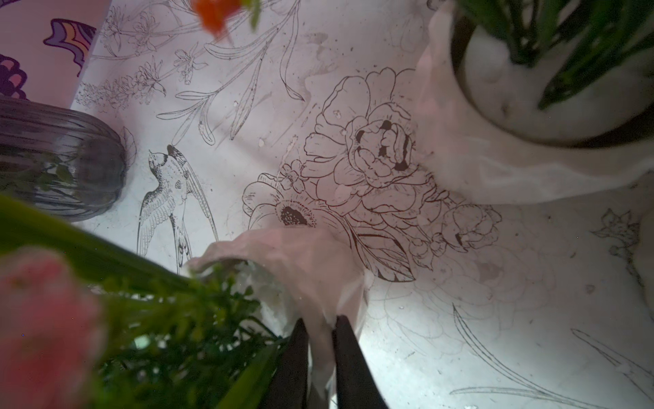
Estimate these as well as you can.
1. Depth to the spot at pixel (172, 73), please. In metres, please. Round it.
about 0.23 metres
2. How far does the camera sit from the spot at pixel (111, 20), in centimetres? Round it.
about 27 centimetres
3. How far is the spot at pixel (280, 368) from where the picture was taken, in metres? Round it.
about 0.07 metres
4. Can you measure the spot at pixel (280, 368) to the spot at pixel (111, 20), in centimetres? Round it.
about 40 centimetres
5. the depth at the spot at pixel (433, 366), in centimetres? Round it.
about 14 centimetres
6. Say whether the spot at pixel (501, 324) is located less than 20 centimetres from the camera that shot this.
yes
